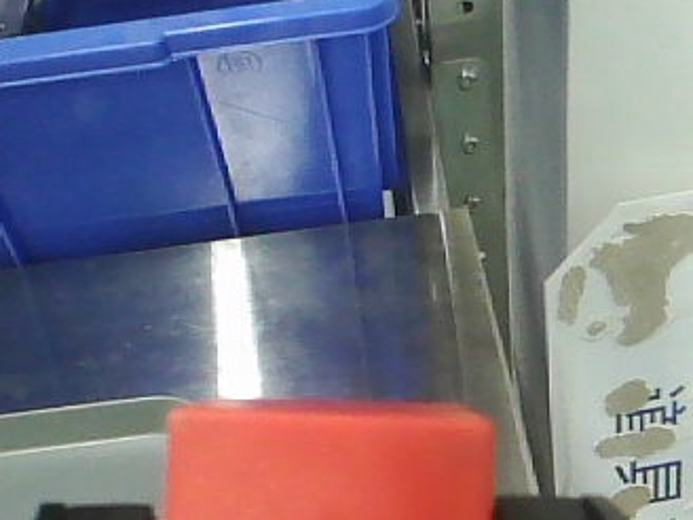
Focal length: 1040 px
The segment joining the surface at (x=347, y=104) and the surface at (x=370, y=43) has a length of 0.04 m.
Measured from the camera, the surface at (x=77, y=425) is 0.47 m away.
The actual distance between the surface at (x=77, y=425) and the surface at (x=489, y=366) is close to 0.19 m.
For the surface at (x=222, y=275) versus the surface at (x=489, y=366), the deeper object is the surface at (x=222, y=275).
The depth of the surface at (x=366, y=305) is 0.53 m.
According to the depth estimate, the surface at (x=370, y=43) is 0.53 m from the camera.
